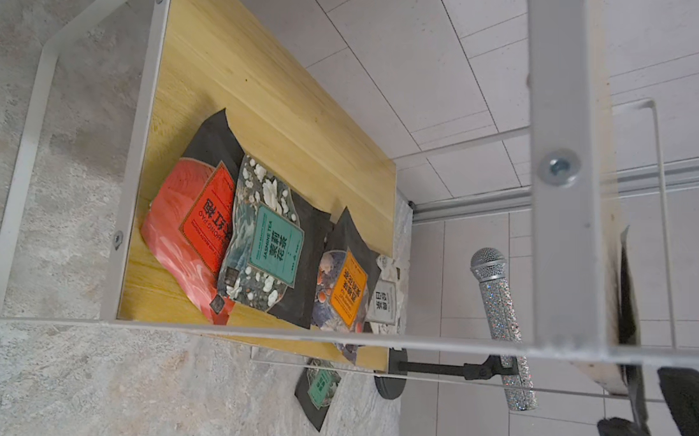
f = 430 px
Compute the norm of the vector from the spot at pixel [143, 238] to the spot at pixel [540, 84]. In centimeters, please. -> 16.0
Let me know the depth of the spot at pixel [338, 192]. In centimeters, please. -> 35.1
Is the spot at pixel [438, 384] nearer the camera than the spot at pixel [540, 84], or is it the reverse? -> spot at pixel [540, 84]
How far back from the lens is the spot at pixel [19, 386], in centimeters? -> 25.2
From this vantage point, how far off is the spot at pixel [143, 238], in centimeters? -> 18.6
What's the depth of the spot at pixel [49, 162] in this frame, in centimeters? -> 29.5
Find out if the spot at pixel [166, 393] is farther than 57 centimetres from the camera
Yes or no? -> no
